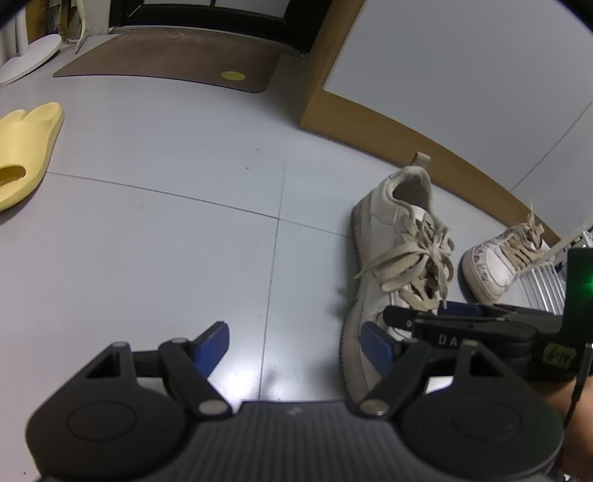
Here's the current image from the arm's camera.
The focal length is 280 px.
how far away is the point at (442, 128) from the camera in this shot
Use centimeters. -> That's 39.0 cm.
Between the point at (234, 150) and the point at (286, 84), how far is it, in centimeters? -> Roughly 30.8 cm in a straight line.
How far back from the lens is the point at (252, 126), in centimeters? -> I'd estimate 41.1 cm.
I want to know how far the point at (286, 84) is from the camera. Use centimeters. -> It's roughly 53.7 cm from the lens.
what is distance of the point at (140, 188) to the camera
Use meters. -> The depth is 0.287 m.
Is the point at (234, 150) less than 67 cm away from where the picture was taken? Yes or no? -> Yes.
